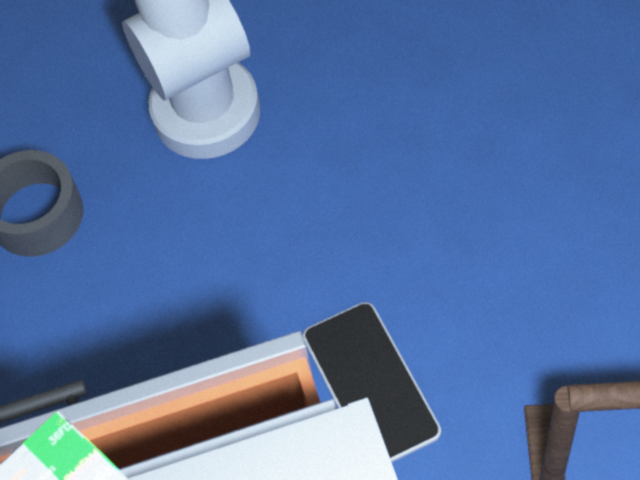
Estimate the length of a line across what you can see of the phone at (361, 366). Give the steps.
Real size ≈ 15.7 cm
Opposite edges: (333, 316), (409, 453)
Apparent size = √((409 − 333)² + (453 − 316)²) = 157 px
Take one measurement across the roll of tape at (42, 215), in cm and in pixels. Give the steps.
Real size ≈ 10.6 cm
Opposite edges: (42, 151), (42, 254)
Apparent size = 254 − 151 = 103 px
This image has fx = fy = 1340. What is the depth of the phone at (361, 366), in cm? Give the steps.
Depth = focal length × real size ÷ apparent size = 1340 × 15.7 ÷ 157 = 134.0 cm
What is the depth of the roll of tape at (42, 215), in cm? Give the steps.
Depth = focal length × real size ÷ apparent size = 1340 × 10.6 ÷ 103 = 137.9 cm
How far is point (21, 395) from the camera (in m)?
1.31
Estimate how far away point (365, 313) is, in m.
1.31
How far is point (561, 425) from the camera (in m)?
1.05
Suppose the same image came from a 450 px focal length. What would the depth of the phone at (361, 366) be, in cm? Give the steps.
Depth = focal length × real size ÷ apparent size = 450 × 15.7 ÷ 157 = 45.0 cm
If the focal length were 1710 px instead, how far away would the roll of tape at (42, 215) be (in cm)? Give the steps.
Depth = focal length × real size ÷ apparent size = 1710 × 10.6 ÷ 103 = 176.0 cm
